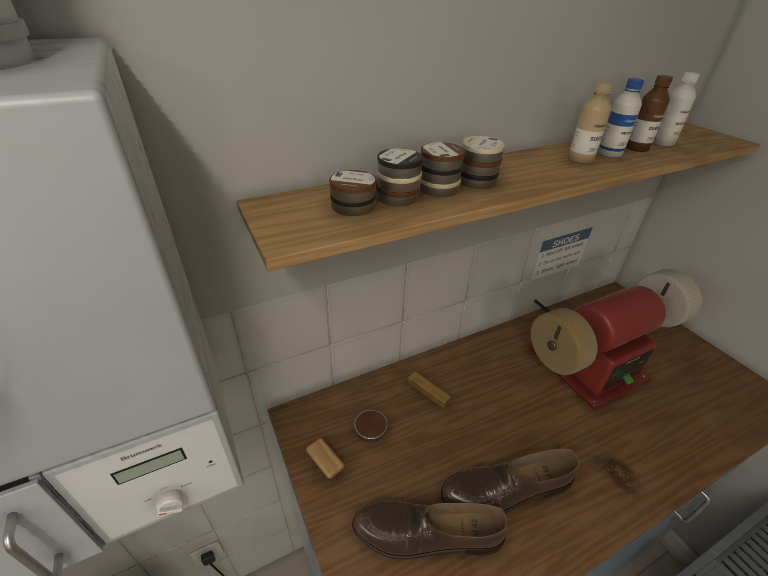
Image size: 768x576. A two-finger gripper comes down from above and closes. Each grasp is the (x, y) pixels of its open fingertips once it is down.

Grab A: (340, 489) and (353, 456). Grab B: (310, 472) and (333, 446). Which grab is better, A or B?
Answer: B

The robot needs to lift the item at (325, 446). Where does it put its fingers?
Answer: [[305, 468], [344, 457]]

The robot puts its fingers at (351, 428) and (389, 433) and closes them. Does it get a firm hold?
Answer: Yes

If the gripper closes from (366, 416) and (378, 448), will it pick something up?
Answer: No

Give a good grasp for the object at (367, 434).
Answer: [[352, 432], [389, 424]]

